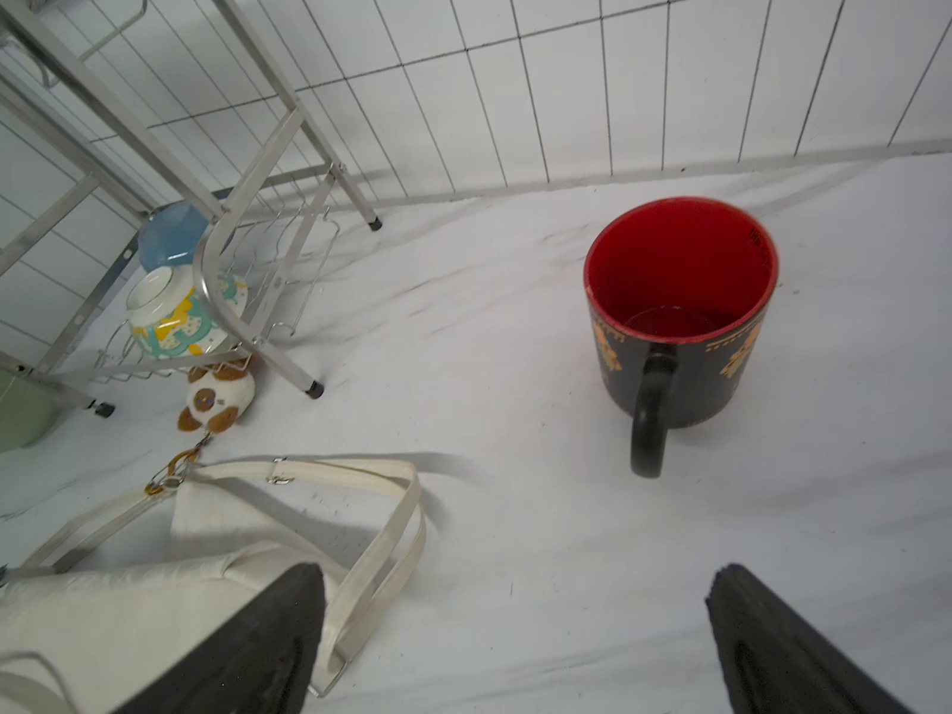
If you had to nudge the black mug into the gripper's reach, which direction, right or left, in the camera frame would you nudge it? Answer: left
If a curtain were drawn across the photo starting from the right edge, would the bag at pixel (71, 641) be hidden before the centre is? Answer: no
